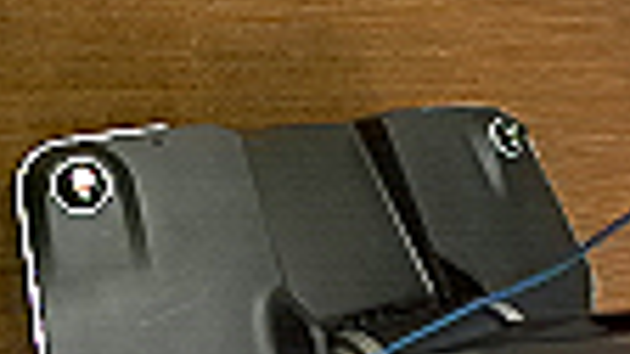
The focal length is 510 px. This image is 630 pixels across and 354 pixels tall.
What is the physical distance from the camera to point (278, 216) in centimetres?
56.1

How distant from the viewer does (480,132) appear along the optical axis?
70.1 cm

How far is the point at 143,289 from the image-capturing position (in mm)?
434

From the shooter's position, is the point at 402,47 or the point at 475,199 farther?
the point at 402,47

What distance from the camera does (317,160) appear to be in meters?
0.630

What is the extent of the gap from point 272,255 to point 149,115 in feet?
0.933

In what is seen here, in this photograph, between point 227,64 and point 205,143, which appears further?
point 227,64

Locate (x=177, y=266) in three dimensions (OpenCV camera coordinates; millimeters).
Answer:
(-127, 83, 454)

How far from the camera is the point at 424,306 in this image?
575 mm

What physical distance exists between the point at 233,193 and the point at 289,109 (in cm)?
23.4

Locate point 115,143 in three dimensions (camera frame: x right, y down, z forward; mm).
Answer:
(-195, -33, 482)

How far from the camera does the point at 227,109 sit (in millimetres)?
694

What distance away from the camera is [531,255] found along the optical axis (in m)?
0.652

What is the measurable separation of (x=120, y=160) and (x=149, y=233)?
0.259 ft

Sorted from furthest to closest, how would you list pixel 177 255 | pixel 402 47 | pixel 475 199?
pixel 402 47 → pixel 475 199 → pixel 177 255

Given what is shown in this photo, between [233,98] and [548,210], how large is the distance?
44.3 centimetres

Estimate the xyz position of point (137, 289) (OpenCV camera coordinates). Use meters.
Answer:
(-0.157, 0.100, 0.432)

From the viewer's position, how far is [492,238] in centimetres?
63.4

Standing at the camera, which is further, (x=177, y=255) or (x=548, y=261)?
(x=548, y=261)

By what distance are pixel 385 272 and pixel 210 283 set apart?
212 millimetres

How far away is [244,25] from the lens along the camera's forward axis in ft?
2.724

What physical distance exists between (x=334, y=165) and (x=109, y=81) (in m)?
0.340

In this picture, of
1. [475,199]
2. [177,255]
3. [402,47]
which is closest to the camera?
[177,255]
